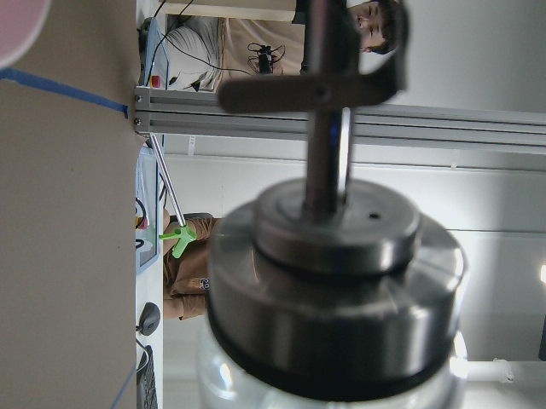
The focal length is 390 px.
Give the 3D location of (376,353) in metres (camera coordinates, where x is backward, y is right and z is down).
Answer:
(-0.139, 0.036, 0.053)

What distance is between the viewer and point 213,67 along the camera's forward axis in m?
1.556

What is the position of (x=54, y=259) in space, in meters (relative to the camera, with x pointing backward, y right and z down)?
(-0.357, -0.199, 0.051)

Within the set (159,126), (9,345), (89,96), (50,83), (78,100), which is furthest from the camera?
(159,126)

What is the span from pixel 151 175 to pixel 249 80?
90.6 cm

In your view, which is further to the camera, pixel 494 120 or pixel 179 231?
pixel 179 231

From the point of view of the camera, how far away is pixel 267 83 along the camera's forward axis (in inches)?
5.93

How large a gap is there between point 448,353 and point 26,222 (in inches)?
12.10

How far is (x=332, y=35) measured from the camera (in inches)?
5.80

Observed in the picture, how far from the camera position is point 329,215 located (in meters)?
0.164

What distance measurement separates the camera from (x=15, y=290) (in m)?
0.298

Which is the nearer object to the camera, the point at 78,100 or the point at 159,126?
the point at 78,100

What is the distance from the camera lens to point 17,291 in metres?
0.300

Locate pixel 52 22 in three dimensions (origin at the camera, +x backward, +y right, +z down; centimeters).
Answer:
(-33.7, -19.0, -15.5)

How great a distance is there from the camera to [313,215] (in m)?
0.164

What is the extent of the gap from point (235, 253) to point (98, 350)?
1.302 feet

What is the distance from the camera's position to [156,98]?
56.0cm

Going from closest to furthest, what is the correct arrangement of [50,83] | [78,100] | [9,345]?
[9,345]
[50,83]
[78,100]

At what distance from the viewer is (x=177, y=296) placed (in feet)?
5.861

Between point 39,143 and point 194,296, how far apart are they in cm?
156.8

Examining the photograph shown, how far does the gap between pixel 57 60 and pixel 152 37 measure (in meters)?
0.679

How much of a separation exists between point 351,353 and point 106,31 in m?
0.465

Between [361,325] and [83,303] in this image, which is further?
[83,303]
